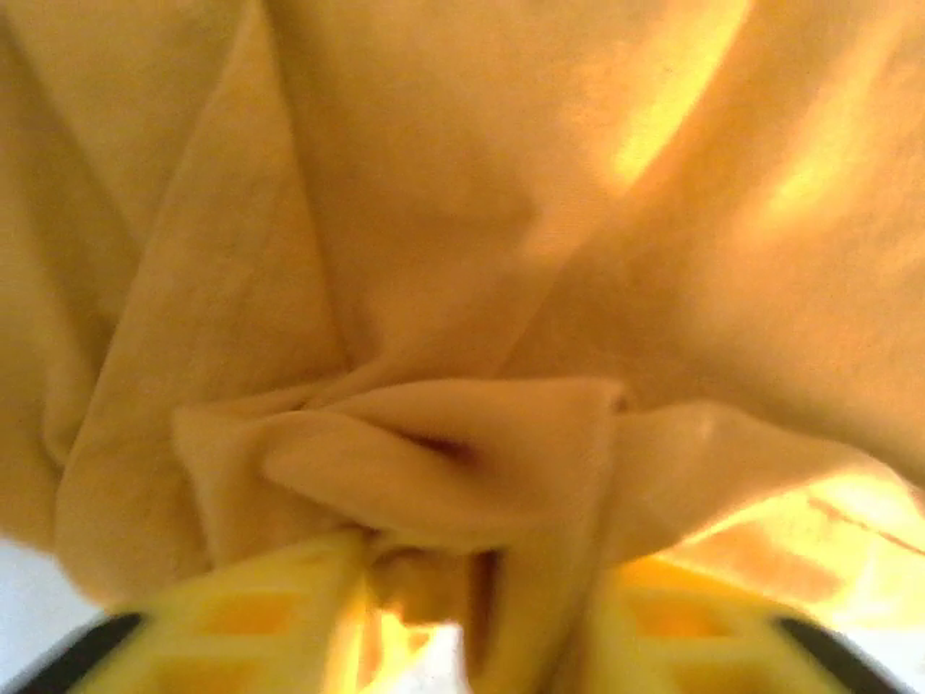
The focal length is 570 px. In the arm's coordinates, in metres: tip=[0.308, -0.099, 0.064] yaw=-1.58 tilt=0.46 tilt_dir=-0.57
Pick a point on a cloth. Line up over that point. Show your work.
Cloth: pixel (425, 336)
Going straight down, the gripper lands at: (457, 559)
Offset right in the image ~ -0.002 m
Offset up in the image ~ 0.036 m
Image right, in the arm's axes = (cos(yaw), sin(yaw)) = (cos(-1.58), sin(-1.58)) = (-0.009, -1.000)
Image up, in the arm's axes = (-sin(yaw), cos(yaw)) = (1.000, -0.009)
Move = offset right * image right + offset up * image up = -0.002 * (-0.009, -1.000) + 0.036 * (1.000, -0.009) = (0.036, 0.002) m
New position = tip + move = (0.308, -0.099) + (0.036, 0.002) = (0.344, -0.097) m
Distance to move = sqrt(0.036**2 + 0.002**2) = 0.036 m
Lined up to begin with (within 0.02 m)? 0.036 >= 0.02, so no
